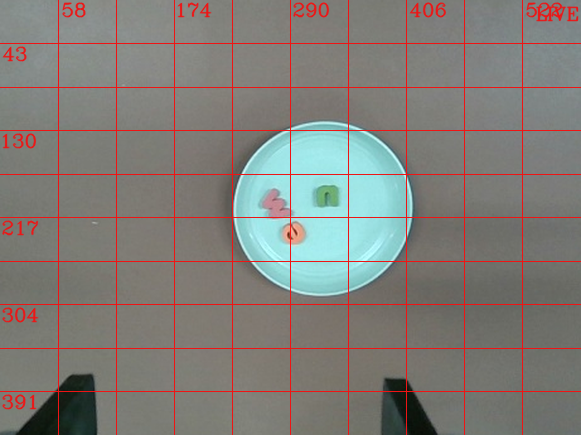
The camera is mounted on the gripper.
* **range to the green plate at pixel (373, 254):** 0.568 metres
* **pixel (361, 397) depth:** 0.626 metres
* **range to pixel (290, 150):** 0.543 metres
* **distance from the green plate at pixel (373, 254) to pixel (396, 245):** 0.029 metres
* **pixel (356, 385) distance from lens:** 0.622 metres
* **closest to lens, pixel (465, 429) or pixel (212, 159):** Pixel (212, 159)
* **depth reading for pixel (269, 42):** 0.524 metres
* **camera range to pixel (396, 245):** 0.556 metres
